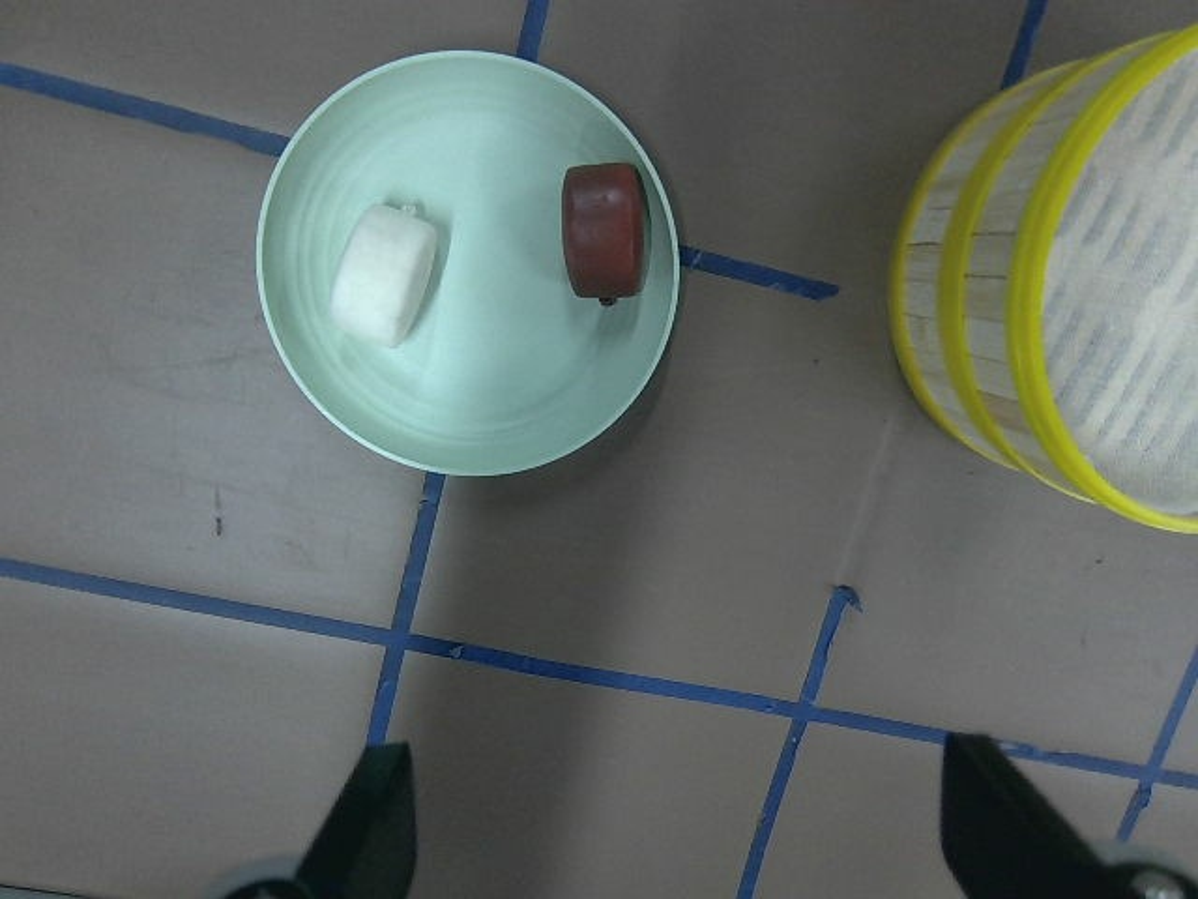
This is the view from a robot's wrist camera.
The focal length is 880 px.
Question: The white bun near (388, 274) — how wide is it in reality? Tell me briefly.
Answer: Maybe 41 millimetres.

Question: open gripper how much for the brown bun near (609, 231)? Tell me briefly.
Answer: 37 millimetres or so.

Question: What size is the brown bun near (609, 231) along its longest edge? Tell me briefly.
Answer: Somewhere around 67 millimetres.

Question: Would you say the brown bun near (609, 231) or the steamer is farther from the camera? Tell me briefly.
Answer: The brown bun.

Question: please estimate depth for the white bun near (388, 274)
Tell me briefly.
Answer: It's 399 millimetres away.

